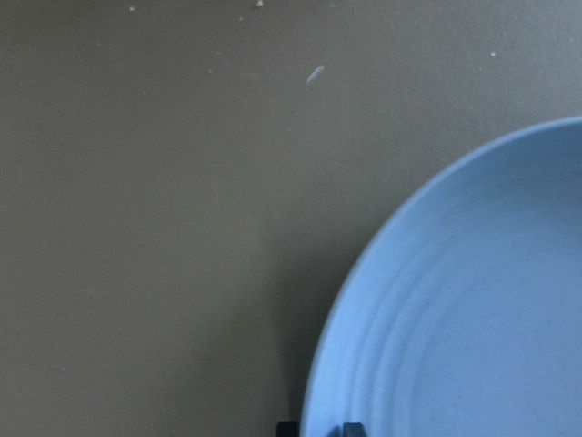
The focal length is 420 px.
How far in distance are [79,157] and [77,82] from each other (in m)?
0.03

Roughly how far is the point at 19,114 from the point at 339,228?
0.13 metres

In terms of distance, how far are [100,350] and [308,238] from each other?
0.09 meters

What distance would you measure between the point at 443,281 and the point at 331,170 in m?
0.06

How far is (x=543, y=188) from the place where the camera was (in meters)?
0.16

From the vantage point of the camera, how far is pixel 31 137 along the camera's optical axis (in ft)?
0.51

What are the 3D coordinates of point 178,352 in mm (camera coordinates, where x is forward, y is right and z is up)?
(157, -42, -49)

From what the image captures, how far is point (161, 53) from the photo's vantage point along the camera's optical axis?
16.1 centimetres

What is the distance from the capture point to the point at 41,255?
0.15 metres

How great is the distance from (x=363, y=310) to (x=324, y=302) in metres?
0.01

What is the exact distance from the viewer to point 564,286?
165 millimetres

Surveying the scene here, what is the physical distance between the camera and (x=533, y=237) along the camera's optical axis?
0.17m

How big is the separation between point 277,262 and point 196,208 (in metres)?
0.04

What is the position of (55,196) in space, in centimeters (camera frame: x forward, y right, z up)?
(15.5, -8.7, 0.9)

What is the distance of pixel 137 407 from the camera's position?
154 mm

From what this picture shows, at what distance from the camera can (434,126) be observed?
6.68 inches

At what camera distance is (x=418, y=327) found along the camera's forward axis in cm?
16.2

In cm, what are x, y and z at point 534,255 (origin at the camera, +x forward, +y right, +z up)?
(16.5, 9.5, -1.3)
